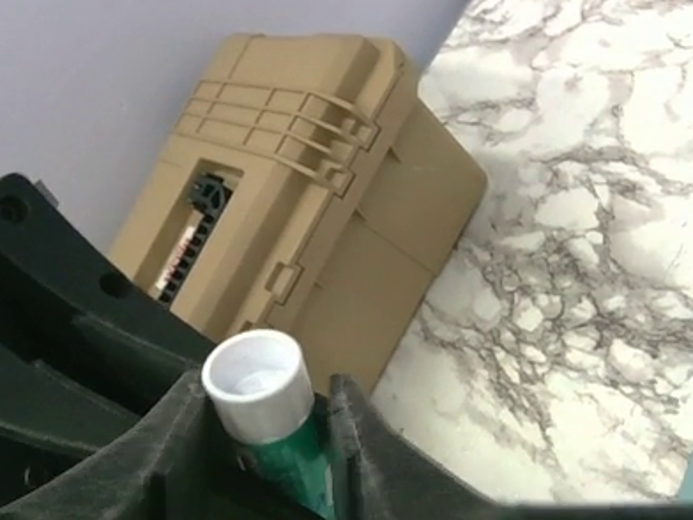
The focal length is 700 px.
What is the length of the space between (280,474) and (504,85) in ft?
2.07

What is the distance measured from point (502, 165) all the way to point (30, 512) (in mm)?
626

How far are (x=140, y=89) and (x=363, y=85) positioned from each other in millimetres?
266

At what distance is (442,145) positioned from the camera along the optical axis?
23.35 inches

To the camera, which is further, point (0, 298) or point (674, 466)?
point (674, 466)

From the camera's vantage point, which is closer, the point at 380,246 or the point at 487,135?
the point at 380,246

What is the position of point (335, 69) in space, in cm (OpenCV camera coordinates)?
(-0.9, -13.9, 51.7)

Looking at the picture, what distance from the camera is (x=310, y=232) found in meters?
0.51

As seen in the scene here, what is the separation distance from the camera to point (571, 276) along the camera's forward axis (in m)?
0.56

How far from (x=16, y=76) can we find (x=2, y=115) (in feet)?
0.12

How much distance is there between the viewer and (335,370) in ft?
1.93

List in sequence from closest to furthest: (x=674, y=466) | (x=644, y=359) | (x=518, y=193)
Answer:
(x=674, y=466)
(x=644, y=359)
(x=518, y=193)

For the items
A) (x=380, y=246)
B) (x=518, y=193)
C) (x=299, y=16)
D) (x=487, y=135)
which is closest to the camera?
(x=380, y=246)

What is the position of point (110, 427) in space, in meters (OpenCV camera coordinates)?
(-0.051, 0.036, 0.145)

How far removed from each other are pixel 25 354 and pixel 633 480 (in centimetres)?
42.0

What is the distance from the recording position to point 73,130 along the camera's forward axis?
65.3 cm

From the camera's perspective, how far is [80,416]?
0.478ft

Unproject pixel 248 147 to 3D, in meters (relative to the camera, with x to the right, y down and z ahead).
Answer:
(-0.077, -0.086, 0.539)

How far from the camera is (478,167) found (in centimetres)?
63.8

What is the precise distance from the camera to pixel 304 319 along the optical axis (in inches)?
21.34

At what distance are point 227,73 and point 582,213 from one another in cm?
32.9

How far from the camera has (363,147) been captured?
0.52 metres

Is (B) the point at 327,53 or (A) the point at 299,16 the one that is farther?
(A) the point at 299,16
